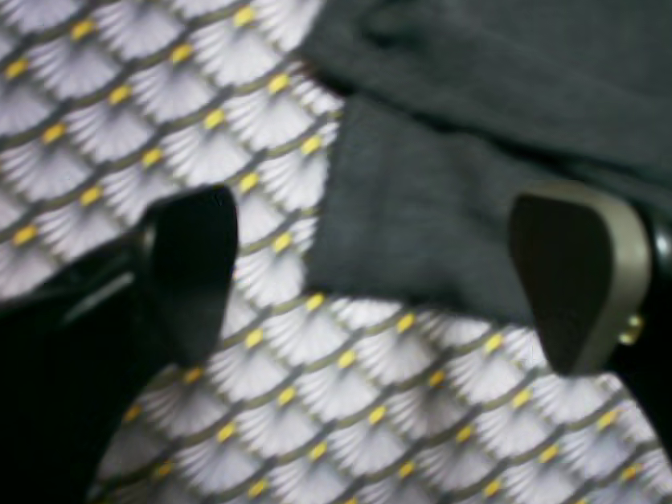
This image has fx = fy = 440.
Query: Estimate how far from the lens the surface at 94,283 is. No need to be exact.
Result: 71 mm.
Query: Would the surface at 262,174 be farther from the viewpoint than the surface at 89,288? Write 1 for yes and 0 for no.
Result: 1
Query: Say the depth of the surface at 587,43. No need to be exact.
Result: 165 mm.
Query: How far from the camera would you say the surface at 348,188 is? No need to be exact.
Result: 177 mm.
